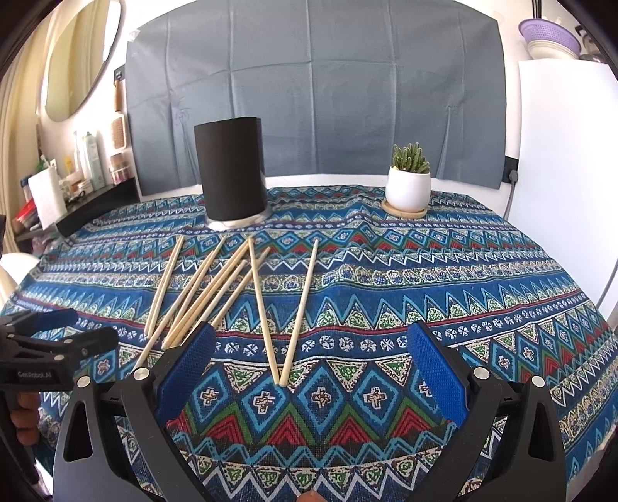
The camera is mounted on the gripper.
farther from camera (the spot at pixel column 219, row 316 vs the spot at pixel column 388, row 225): the spot at pixel column 388, row 225
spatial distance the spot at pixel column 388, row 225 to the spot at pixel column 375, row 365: 238 mm
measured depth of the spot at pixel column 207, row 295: 210 mm
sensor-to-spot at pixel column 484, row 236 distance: 304 mm
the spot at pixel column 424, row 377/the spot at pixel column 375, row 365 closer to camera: the spot at pixel column 424, row 377
